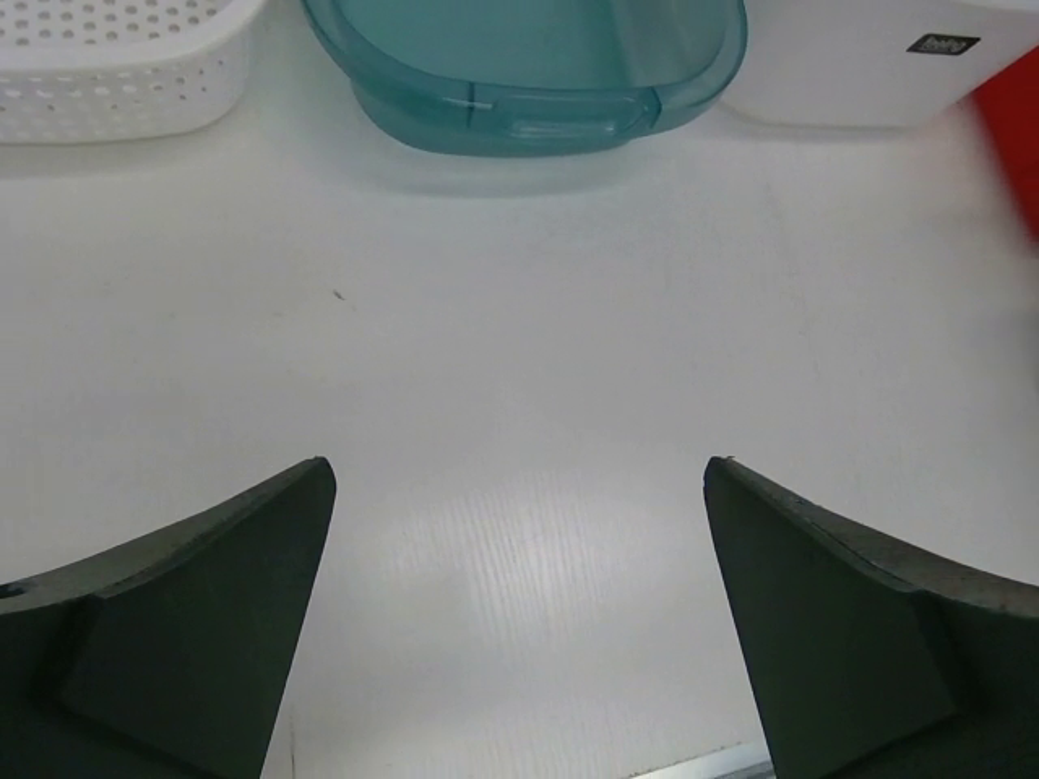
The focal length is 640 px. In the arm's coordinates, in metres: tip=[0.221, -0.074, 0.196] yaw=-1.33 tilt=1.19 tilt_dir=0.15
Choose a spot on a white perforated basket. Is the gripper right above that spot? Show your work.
White perforated basket: at (91, 68)
Going straight down, the gripper lands at: (413, 550)
Gap right in the image ≈ -0.149 m
Gap up in the image ≈ 0.187 m
Image right, in the arm's axes = (cos(yaw), sin(yaw)) = (cos(-1.33), sin(-1.33)) = (0.238, -0.971)
Image up, in the arm's axes = (-sin(yaw), cos(yaw)) = (0.971, 0.238)
Move = gap right × image right + gap up × image up = -0.149 × (0.238, -0.971) + 0.187 × (0.971, 0.238) = (0.146, 0.189) m
Target = tip + move = (0.221, -0.074) + (0.146, 0.189) = (0.367, 0.115) m
Length of the move = √(0.146² + 0.189²) = 0.239 m
Lined up (within 0.02 m)? 0.239 ≥ 0.02, so no
